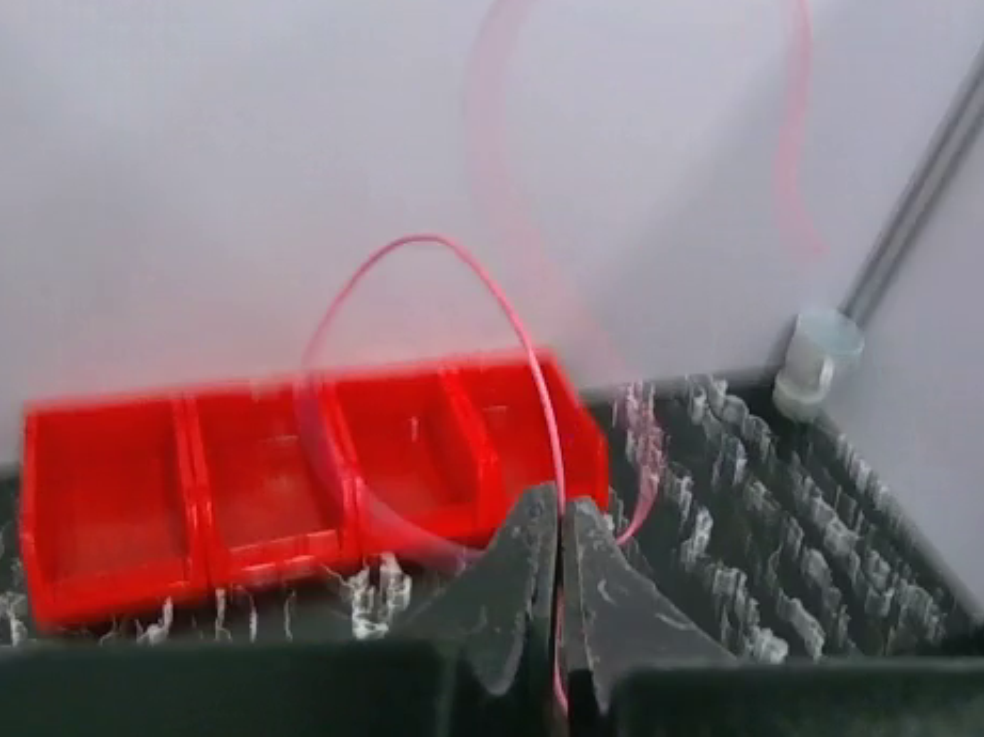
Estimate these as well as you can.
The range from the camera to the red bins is 31.2 inches.
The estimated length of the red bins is 18.6 inches.
